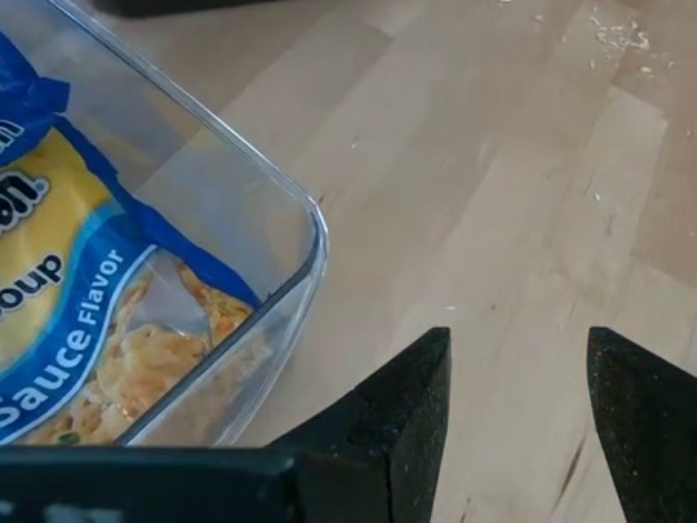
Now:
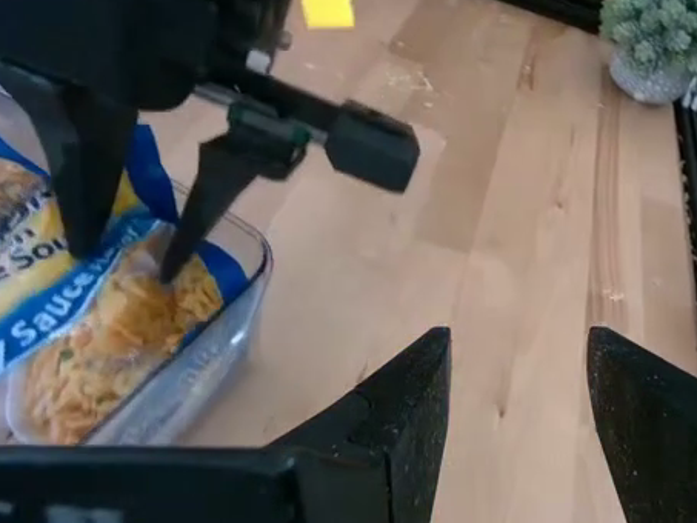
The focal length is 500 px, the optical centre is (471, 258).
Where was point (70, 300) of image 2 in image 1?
moved
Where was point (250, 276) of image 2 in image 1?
moved
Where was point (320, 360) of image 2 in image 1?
[528, 424]
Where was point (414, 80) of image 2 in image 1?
[628, 34]
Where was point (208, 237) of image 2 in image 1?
moved
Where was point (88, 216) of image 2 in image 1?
moved
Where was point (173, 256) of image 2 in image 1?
moved
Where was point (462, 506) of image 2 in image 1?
out of view
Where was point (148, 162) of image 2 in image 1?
moved
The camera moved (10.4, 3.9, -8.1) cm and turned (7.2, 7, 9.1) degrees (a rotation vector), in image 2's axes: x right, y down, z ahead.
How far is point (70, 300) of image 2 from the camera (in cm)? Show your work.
Same point in image 1: it moved, so can't triangulate
Depth: about 19.1 cm
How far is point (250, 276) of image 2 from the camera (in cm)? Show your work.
Same point in image 1: it moved, so can't triangulate
Depth: about 22.9 cm
